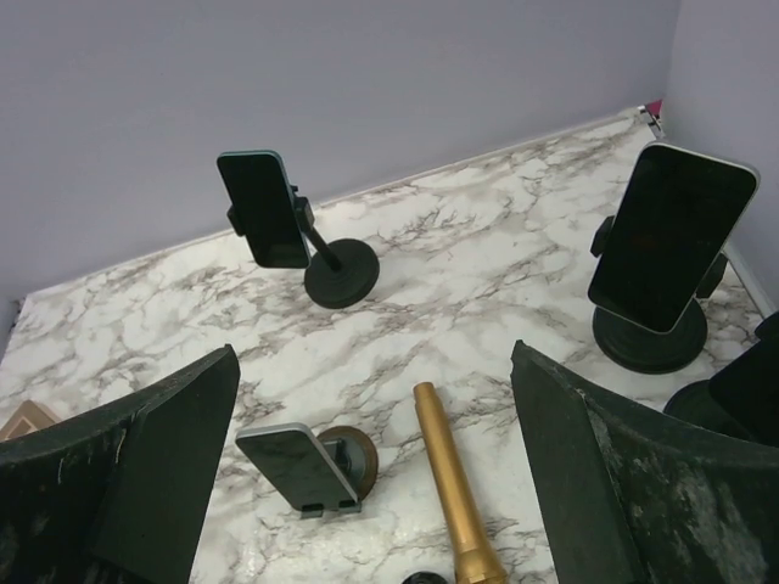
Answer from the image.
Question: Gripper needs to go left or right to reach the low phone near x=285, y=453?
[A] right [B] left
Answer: B

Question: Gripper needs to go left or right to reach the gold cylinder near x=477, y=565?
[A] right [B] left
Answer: A

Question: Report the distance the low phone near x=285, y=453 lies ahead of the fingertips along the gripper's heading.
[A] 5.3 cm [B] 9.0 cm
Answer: B

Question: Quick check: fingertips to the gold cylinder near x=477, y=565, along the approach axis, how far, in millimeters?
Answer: 7 mm

